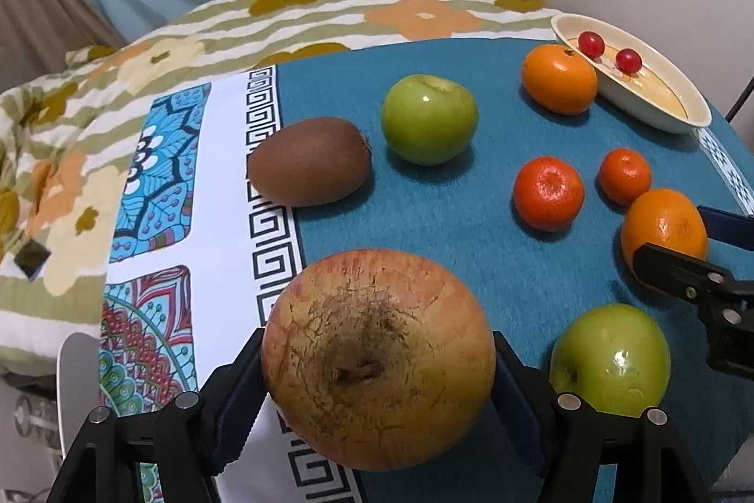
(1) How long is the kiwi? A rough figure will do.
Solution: 6 centimeters
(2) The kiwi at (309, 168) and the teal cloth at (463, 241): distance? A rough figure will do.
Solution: 8 centimeters
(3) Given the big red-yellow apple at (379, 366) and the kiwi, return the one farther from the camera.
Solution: The kiwi
